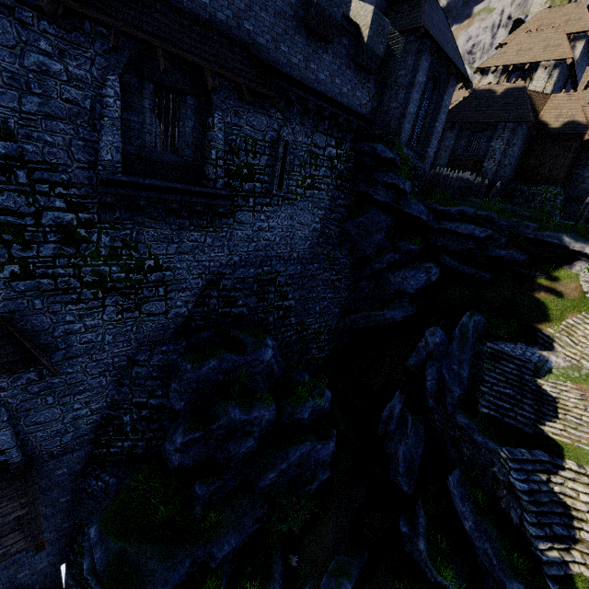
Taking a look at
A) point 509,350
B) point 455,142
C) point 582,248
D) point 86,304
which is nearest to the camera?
point 86,304

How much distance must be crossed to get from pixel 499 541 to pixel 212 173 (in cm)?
1663

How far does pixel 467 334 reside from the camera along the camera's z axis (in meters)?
15.6

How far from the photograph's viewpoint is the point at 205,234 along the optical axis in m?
11.4

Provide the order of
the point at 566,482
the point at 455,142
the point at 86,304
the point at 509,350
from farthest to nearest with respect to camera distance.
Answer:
the point at 455,142 > the point at 509,350 > the point at 566,482 > the point at 86,304

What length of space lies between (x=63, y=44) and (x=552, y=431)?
21.4m

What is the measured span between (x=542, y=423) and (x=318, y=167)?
1555 centimetres

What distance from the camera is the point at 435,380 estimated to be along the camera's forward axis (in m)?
15.2

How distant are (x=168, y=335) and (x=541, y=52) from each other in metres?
36.3

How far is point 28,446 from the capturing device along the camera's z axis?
32.7 feet

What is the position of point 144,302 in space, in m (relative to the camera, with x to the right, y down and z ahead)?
(-5.49, 0.29, 10.74)

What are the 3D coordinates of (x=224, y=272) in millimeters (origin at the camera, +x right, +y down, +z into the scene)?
(-2979, -915, 12461)

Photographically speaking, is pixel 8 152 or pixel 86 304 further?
pixel 86 304

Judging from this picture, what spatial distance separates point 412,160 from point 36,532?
23.0 m

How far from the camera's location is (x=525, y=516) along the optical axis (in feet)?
34.4

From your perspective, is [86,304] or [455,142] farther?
[455,142]

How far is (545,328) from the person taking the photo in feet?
57.9

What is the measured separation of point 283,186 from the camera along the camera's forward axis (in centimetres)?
1282

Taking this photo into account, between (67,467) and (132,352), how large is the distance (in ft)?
16.0

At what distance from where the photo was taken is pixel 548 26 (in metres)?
26.5

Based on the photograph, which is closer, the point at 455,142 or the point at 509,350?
the point at 509,350

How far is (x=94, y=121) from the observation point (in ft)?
26.1

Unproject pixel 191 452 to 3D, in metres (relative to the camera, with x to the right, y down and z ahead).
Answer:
(-3.78, 5.81, 10.84)
